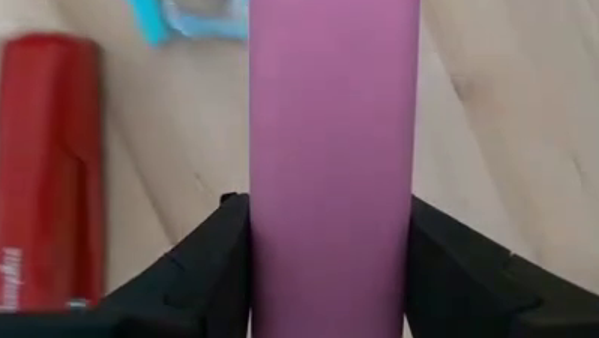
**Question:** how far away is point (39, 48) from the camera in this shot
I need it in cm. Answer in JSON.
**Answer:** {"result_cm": 22.2}

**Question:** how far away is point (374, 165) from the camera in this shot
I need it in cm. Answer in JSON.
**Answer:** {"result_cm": 8.4}

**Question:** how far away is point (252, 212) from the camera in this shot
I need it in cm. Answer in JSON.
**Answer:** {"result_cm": 8.6}

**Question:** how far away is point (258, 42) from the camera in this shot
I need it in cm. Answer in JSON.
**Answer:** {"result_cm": 8.1}

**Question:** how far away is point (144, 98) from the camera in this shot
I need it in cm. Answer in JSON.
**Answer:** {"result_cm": 26.9}

